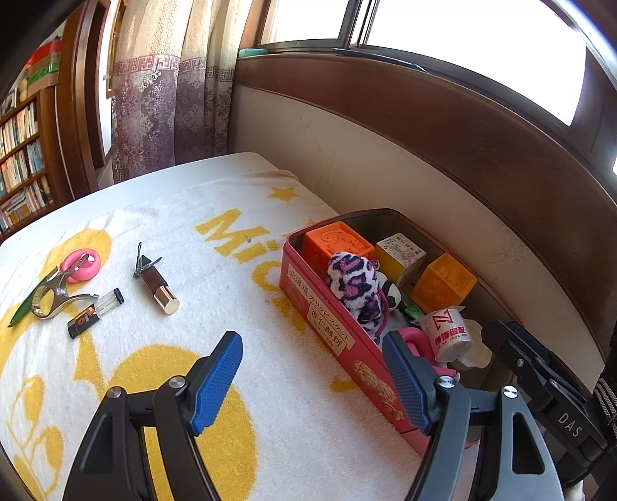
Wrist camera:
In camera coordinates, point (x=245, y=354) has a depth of 189 millimeters.
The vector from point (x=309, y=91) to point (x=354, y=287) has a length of 415 millimeters.
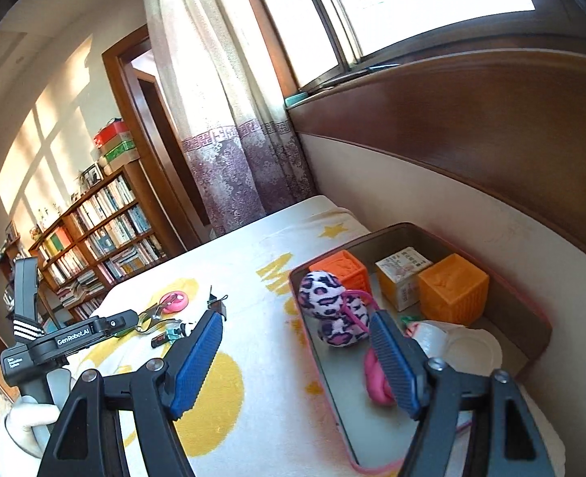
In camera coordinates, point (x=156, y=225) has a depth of 1607 millimeters.
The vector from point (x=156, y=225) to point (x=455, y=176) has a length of 1818 millimeters.
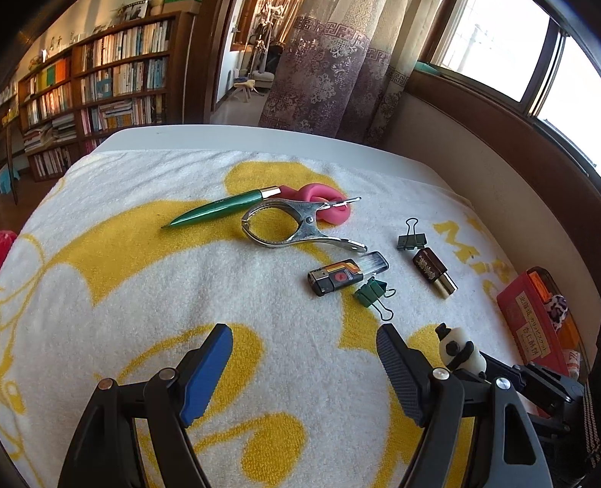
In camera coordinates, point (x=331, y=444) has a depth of 100 millimeters.
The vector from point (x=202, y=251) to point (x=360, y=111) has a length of 770 millimeters.
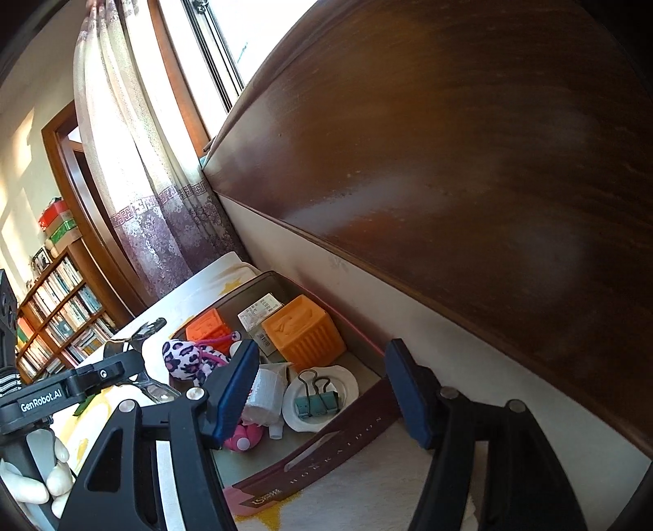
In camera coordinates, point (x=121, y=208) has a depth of 659 millimeters.
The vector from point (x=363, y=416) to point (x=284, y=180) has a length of 158 millimeters.
